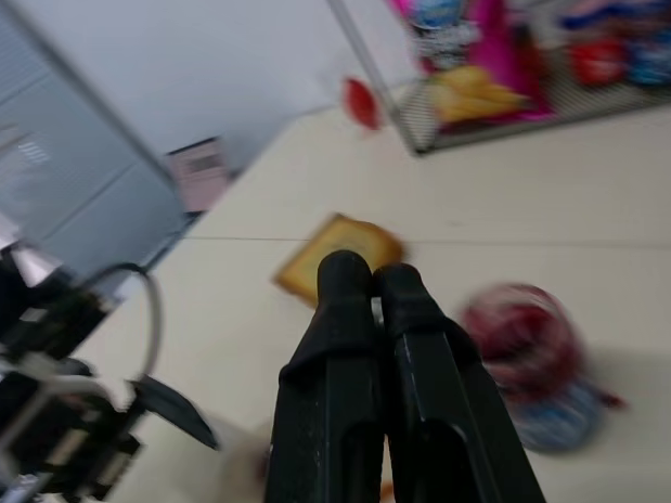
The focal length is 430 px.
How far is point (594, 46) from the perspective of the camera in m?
0.406

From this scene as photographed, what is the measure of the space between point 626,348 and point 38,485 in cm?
33.1

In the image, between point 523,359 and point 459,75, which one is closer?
point 523,359

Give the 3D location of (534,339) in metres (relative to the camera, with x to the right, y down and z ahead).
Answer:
(0.094, 0.042, 0.202)

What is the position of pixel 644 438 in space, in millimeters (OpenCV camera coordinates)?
(155, 94, 216)

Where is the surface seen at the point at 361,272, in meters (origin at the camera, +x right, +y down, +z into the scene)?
(0.006, 0.005, 0.095)

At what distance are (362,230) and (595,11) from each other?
0.958 feet

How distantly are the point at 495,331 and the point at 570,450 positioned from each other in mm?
82

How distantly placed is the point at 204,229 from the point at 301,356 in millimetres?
754

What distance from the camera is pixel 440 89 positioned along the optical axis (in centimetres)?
46.9

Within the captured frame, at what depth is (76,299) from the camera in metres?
0.249

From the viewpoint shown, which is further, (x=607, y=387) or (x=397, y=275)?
(x=607, y=387)

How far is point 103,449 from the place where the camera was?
9.59 inches

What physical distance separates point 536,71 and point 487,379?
51.8 centimetres

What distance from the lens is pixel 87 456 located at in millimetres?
236

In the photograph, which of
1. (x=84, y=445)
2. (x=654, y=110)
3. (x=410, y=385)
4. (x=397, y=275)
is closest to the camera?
(x=410, y=385)

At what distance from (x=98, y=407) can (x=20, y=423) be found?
0.142ft

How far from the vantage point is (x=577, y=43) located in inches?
16.31

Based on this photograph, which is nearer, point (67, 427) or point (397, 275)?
point (397, 275)

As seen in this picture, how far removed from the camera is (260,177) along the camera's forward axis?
0.815 meters

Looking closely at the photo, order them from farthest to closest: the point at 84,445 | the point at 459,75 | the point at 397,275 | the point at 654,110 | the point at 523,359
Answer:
1. the point at 459,75
2. the point at 654,110
3. the point at 84,445
4. the point at 523,359
5. the point at 397,275

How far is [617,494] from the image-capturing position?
0.677 feet

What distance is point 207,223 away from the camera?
79.3cm
